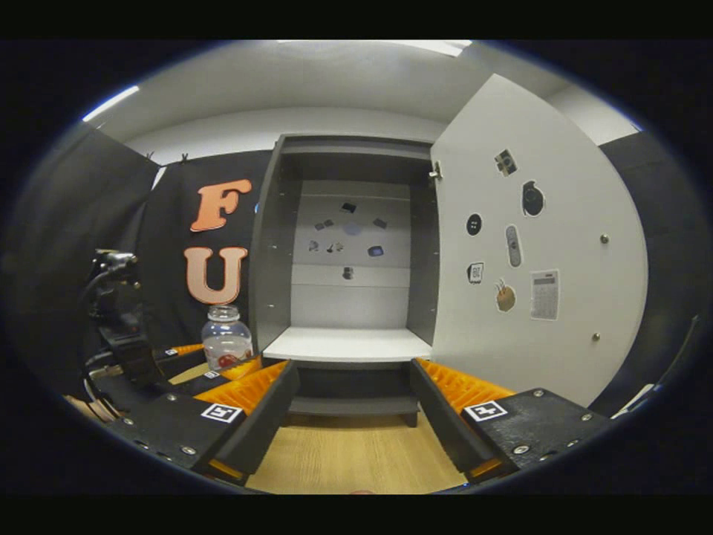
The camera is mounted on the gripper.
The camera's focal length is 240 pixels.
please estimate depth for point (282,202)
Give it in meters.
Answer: I'd estimate 0.571 meters.
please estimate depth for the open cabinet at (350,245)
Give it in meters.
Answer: I'd estimate 0.807 meters.
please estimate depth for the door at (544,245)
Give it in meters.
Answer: I'd estimate 0.186 meters.
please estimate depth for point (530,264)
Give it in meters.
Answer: I'd estimate 0.209 meters.
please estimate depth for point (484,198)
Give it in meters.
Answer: I'd estimate 0.307 meters.
